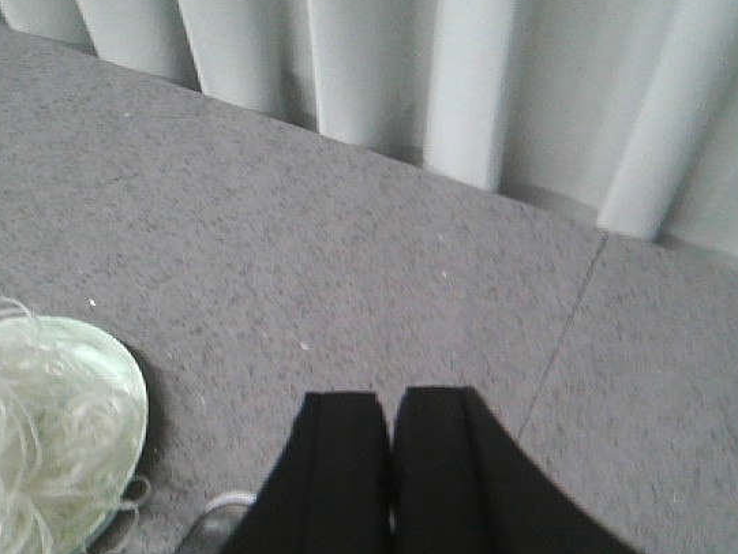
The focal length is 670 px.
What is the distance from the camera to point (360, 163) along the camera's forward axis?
58.6cm

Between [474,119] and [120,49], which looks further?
[120,49]

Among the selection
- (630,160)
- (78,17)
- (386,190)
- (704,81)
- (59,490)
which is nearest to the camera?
(59,490)

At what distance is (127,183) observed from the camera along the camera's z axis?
57.5 cm

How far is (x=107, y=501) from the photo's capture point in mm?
378

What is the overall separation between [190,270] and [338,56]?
206 mm

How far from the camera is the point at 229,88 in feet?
2.072

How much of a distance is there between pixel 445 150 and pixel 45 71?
1.371 ft

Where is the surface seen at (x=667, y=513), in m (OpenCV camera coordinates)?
(0.173, 0.137, 0.395)

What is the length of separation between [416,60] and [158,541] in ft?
1.297

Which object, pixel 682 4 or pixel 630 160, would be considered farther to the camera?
pixel 630 160

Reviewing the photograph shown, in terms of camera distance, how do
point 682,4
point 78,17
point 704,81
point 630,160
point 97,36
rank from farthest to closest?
1. point 78,17
2. point 97,36
3. point 630,160
4. point 704,81
5. point 682,4

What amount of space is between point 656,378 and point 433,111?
0.265 m

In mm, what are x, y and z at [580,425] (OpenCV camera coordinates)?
(134, 94, 430)

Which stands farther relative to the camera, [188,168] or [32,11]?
[32,11]

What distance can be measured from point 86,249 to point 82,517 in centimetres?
23.2

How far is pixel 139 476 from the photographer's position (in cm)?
40.9

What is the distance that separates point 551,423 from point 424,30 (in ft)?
1.004

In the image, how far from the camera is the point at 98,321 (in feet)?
1.590

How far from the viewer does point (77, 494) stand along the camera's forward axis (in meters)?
0.363

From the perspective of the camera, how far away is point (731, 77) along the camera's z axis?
1.402 ft

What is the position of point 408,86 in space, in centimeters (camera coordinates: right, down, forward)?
(3.4, -16.2, 56.9)

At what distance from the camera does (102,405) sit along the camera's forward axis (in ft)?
1.334
